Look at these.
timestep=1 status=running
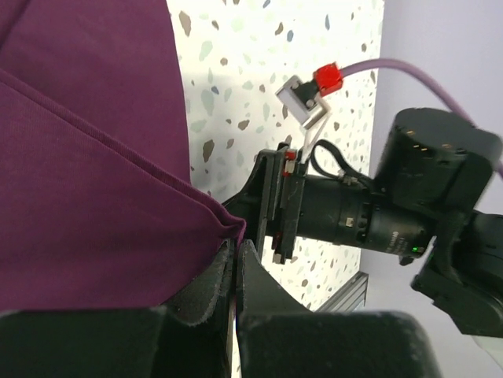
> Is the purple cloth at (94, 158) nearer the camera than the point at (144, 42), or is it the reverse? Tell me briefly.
Pretty sure it's the purple cloth at (94, 158).
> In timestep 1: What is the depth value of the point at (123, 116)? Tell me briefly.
0.250 metres from the camera.
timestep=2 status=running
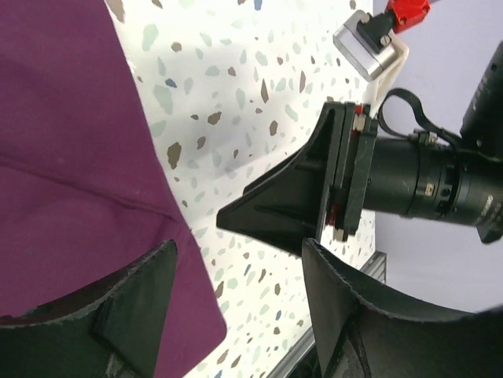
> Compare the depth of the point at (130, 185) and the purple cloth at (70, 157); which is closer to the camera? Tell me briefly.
It looks like the purple cloth at (70, 157) is nearer.
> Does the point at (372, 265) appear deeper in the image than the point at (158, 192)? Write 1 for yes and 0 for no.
1
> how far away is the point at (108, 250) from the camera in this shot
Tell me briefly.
Depth: 0.208 metres.
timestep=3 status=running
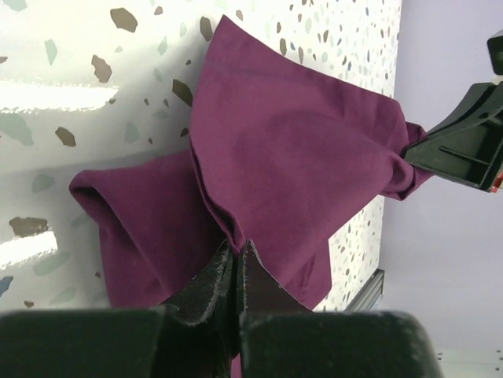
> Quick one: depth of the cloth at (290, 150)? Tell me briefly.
Around 0.258 metres.
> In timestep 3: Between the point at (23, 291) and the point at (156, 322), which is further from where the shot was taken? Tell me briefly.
The point at (23, 291).
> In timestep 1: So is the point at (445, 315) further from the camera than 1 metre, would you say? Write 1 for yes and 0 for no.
0
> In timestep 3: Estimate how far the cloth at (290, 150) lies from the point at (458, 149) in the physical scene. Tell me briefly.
Roughly 0.164 metres in a straight line.
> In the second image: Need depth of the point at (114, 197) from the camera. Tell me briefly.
Approximately 0.211 metres.
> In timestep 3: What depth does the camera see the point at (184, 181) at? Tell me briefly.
It's roughly 0.216 metres from the lens.
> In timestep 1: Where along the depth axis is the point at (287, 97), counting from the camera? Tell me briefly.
0.245 metres from the camera.
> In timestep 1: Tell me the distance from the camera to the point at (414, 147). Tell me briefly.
The point at (414, 147) sits about 0.191 metres away.
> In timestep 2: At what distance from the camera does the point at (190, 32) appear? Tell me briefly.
It's 0.275 metres away.
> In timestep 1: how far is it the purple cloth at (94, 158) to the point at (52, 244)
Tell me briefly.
0.066 metres or so.
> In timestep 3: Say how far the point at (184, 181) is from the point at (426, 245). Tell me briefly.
It comes to 0.765 metres.
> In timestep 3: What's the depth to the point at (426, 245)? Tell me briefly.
Its depth is about 0.786 metres.
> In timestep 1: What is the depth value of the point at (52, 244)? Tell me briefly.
Close to 0.210 metres.
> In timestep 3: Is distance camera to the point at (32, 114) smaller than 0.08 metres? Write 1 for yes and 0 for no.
0
